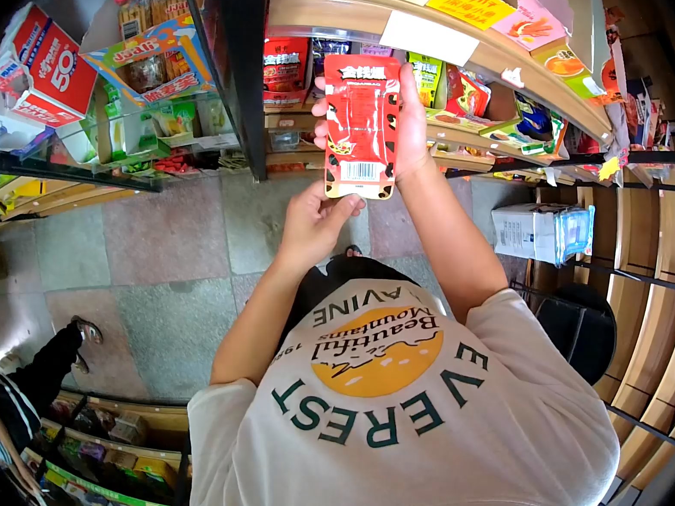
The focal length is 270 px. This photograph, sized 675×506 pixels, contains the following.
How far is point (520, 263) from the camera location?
1.727 m

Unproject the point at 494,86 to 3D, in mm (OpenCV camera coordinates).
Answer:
(341, -364, 417)

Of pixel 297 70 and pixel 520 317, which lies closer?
pixel 520 317

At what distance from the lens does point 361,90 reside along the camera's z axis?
0.220 metres

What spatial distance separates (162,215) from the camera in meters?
1.058

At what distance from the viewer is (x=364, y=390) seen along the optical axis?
0.595 feet

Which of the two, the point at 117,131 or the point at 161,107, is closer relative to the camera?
the point at 161,107

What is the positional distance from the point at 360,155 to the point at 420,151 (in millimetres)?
63

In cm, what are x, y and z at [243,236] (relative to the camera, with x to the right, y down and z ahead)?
(-42.7, -7.4, 114.9)

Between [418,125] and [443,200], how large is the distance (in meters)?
0.086

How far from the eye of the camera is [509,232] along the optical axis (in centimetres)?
141.3

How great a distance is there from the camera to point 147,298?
105.7 cm

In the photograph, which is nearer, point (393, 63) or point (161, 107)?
point (393, 63)

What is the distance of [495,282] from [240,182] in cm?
112.5

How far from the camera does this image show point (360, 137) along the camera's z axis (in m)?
0.250

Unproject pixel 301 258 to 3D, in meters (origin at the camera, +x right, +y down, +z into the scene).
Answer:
(-0.038, 0.006, 0.277)

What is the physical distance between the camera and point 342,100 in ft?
0.744

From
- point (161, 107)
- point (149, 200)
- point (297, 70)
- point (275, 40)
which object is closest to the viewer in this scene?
point (275, 40)

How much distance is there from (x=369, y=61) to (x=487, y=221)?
1.626 m

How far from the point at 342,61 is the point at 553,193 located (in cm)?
248.0

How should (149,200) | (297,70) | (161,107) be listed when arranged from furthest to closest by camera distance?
1. (149,200)
2. (161,107)
3. (297,70)

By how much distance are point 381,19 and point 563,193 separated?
2569mm

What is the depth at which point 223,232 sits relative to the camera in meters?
1.145
